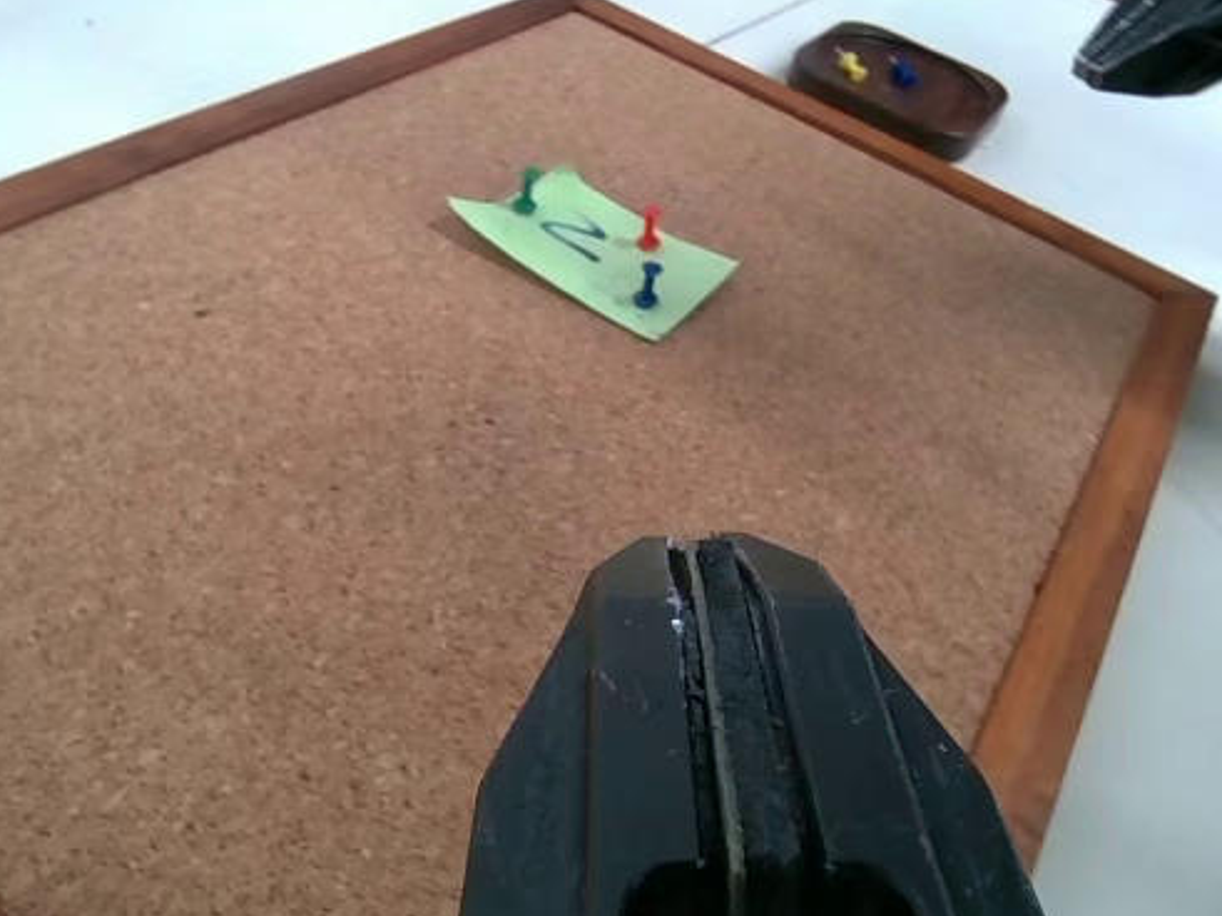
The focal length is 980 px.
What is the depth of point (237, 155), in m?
0.29
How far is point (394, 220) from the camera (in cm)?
28.7
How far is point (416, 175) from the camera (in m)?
0.31
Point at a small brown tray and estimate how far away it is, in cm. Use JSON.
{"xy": [956, 103], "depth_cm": 42.8}
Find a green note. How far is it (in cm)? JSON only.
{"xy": [573, 242], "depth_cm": 29.5}
